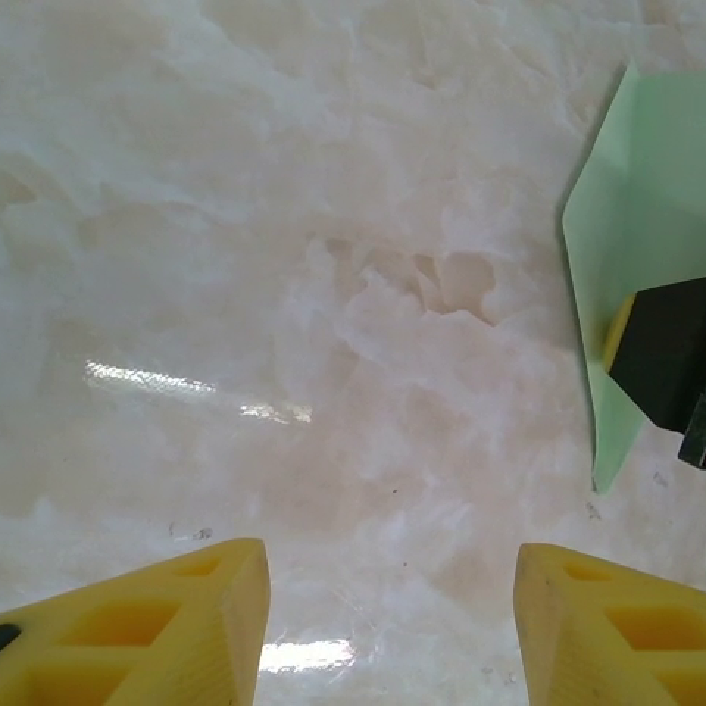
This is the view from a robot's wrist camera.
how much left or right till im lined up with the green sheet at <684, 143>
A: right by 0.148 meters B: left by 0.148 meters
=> A
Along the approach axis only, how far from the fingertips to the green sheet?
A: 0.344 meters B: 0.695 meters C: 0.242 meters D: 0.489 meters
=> C
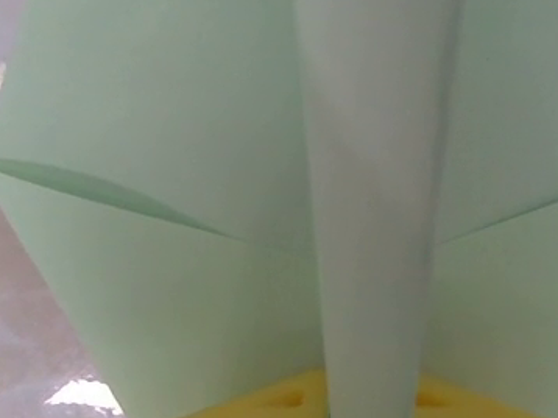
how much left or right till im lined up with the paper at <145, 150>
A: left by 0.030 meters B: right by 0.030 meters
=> A
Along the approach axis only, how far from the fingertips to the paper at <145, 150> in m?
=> 0.010 meters
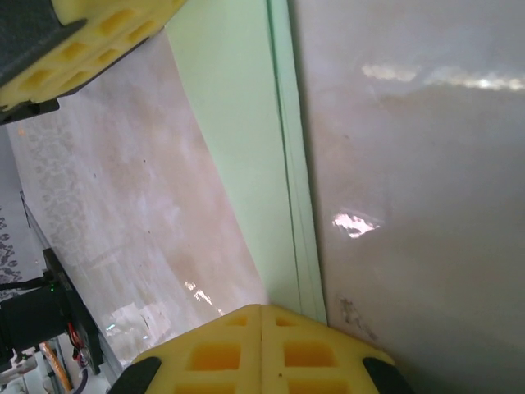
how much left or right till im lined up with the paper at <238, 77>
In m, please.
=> Left by 0.006 meters
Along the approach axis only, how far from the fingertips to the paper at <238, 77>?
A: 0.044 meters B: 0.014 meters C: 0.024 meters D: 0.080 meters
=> B
